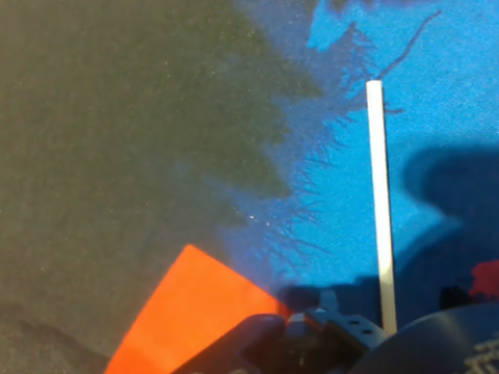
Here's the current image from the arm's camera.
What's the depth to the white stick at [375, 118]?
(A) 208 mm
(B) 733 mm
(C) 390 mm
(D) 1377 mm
(A) 208 mm
